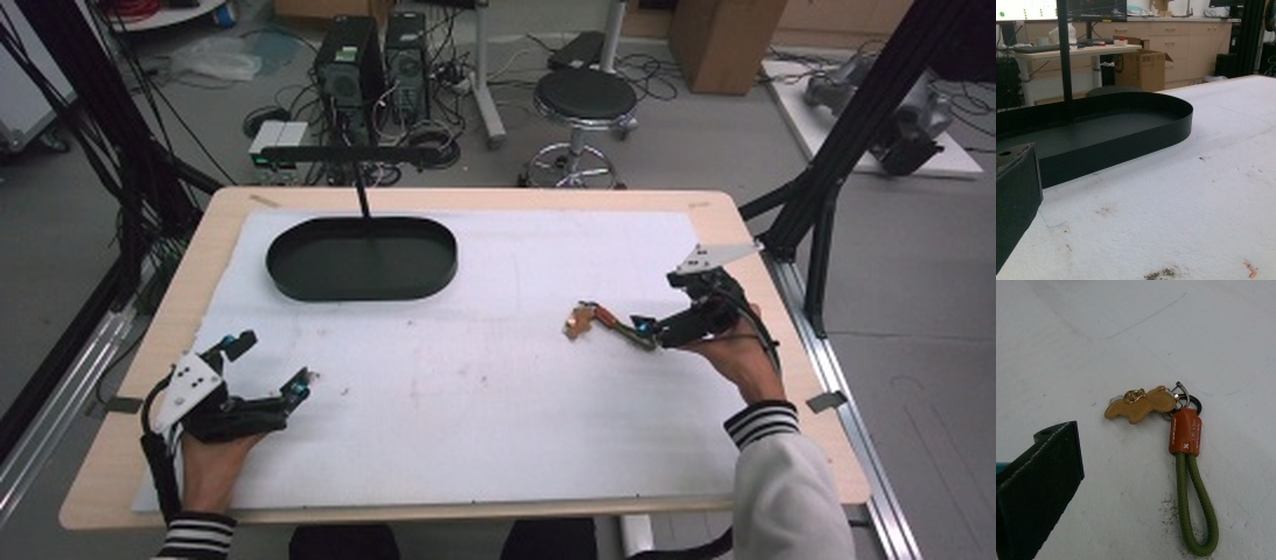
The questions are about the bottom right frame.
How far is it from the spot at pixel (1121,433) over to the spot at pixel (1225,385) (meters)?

They're about 0.102 meters apart.

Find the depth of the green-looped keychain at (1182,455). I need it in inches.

7.1 inches from the camera.

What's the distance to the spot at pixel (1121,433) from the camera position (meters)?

0.207 meters or so.

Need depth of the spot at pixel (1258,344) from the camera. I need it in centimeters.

The depth is 24.4 centimeters.

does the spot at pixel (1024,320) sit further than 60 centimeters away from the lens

no

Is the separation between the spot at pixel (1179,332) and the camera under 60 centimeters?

yes

